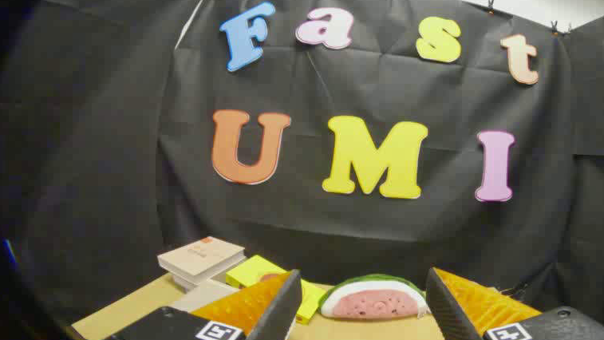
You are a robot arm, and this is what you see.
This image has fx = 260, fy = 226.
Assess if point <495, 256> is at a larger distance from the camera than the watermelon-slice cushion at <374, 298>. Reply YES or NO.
YES

